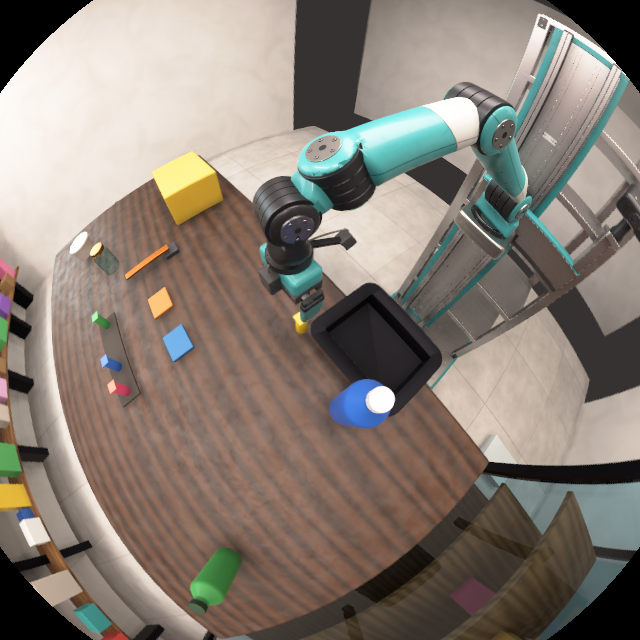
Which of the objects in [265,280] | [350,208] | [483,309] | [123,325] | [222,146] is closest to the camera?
[350,208]

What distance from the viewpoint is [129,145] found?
1.353 meters

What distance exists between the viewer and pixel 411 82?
1.997 meters

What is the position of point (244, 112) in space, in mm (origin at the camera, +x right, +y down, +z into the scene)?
(-890, -2447, 1926)

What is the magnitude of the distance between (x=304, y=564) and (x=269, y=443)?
33.2 cm

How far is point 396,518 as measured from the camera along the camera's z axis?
1.306 feet

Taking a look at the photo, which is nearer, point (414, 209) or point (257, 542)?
point (257, 542)

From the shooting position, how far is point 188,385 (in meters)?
0.501

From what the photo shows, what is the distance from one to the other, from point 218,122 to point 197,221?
231.7cm

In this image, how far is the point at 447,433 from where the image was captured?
48.8 cm

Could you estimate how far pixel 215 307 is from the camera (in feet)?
1.932

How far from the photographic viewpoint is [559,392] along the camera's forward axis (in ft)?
4.191

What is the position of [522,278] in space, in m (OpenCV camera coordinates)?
(1.018, -0.209, 0.869)

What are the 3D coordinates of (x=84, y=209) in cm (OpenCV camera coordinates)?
(-254.4, -119.4, 142.9)

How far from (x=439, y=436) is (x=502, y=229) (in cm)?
57.0

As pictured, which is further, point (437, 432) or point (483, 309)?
point (483, 309)

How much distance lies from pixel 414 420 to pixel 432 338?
88.7 cm

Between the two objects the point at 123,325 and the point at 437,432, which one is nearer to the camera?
the point at 437,432

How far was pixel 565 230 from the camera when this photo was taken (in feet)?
5.499

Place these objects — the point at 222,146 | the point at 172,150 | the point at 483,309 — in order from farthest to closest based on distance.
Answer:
1. the point at 222,146
2. the point at 172,150
3. the point at 483,309

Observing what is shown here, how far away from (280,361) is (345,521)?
0.415 metres

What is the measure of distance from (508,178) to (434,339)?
110.0cm

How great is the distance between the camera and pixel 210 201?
72.6 cm
